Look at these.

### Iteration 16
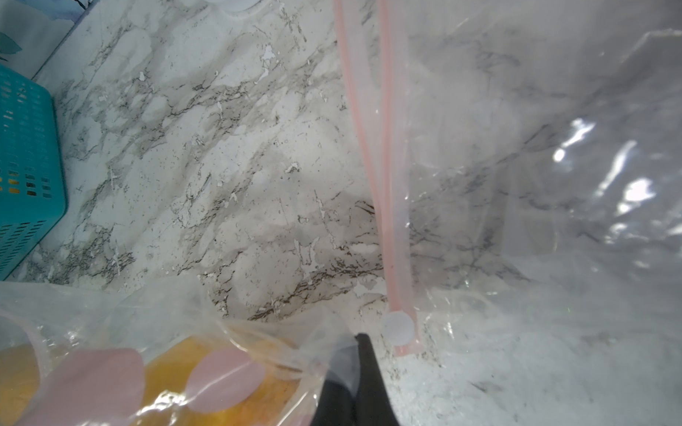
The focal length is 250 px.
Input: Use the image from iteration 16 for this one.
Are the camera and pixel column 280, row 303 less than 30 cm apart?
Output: Yep.
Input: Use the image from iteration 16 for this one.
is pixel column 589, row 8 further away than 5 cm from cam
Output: Yep.

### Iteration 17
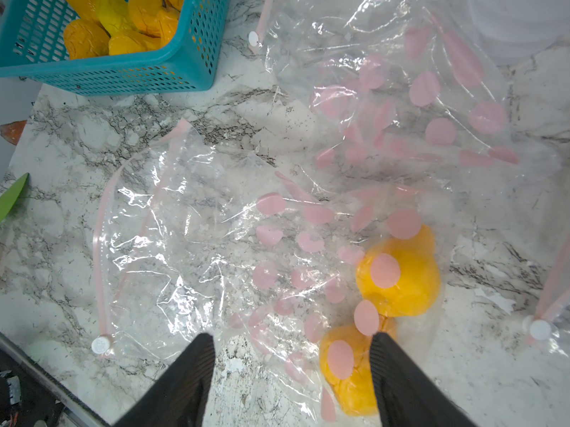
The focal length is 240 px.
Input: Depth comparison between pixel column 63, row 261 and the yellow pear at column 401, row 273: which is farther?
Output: Pixel column 63, row 261.
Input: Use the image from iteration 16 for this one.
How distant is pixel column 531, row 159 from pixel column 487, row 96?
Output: 3.8 cm.
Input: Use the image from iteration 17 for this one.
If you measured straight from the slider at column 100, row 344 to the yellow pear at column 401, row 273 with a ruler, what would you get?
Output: 27.5 cm.
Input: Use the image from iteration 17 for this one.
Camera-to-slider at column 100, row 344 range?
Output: 22.4 cm.
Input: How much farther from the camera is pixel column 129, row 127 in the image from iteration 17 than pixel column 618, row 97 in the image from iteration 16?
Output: 28.7 cm.
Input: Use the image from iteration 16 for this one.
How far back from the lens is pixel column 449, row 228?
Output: 13.7 cm.
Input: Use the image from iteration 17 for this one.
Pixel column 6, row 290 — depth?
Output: 41.5 cm.
